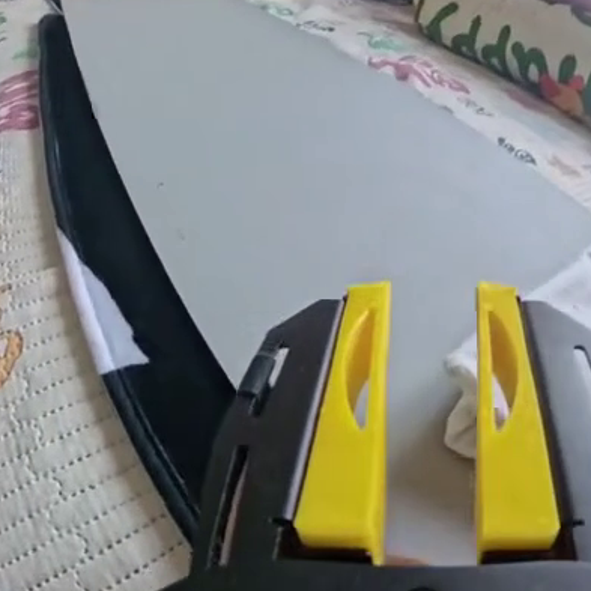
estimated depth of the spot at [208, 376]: 24.8 cm.
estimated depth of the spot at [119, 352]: 25.2 cm.
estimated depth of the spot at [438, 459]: 21.7 cm.
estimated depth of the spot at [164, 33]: 71.3 cm.
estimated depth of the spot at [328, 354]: 9.8 cm.
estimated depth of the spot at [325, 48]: 80.3 cm.
